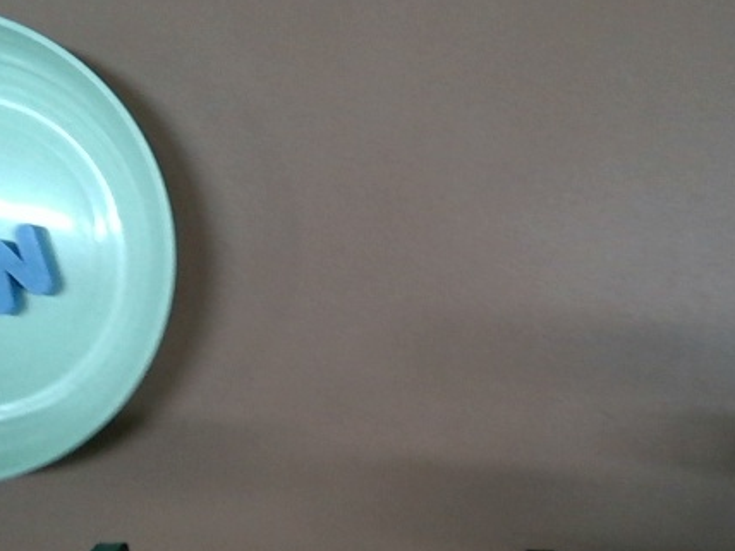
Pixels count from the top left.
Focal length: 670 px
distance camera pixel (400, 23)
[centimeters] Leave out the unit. 30.6
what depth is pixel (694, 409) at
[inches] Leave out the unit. 12.2
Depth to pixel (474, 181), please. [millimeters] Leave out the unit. 307
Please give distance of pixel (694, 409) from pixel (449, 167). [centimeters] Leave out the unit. 16.3
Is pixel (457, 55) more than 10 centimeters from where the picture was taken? Yes
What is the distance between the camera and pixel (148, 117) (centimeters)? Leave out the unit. 30.4
